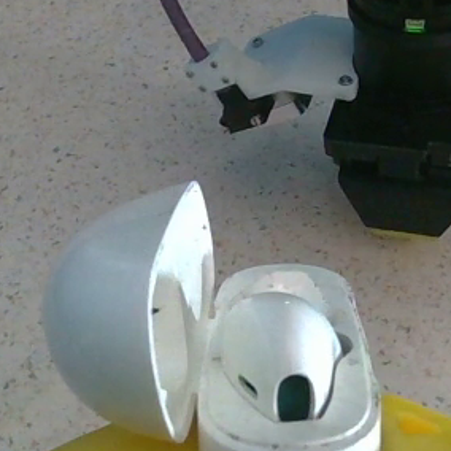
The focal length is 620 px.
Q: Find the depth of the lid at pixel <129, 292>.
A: approx. 6 centimeters
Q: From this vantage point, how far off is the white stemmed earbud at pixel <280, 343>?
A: approx. 7 centimeters
